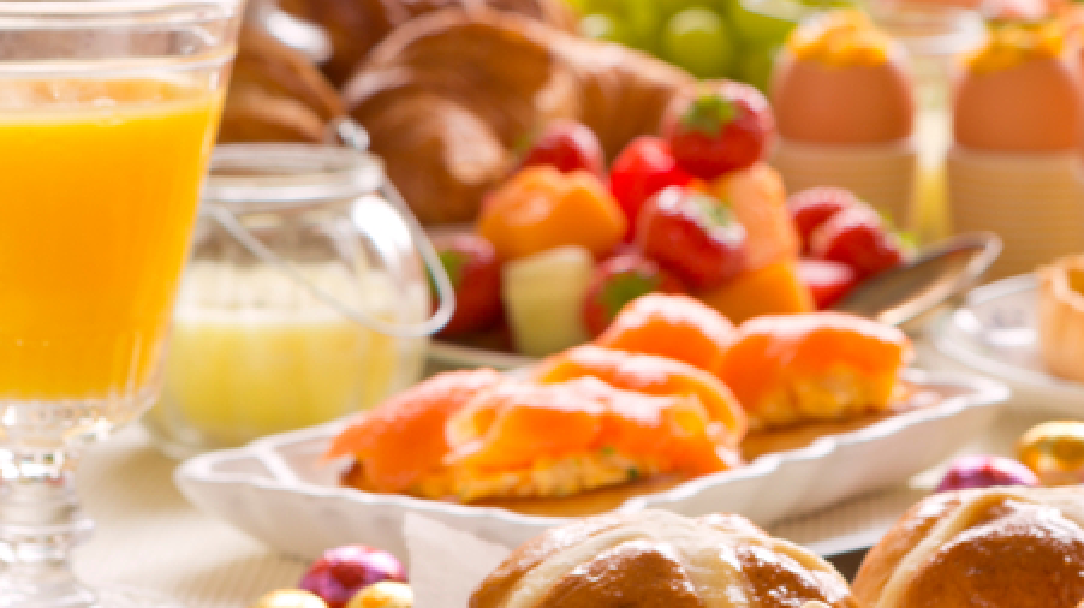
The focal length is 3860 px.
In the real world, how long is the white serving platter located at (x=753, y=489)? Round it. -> 22 cm
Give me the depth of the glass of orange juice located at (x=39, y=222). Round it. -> 98 cm
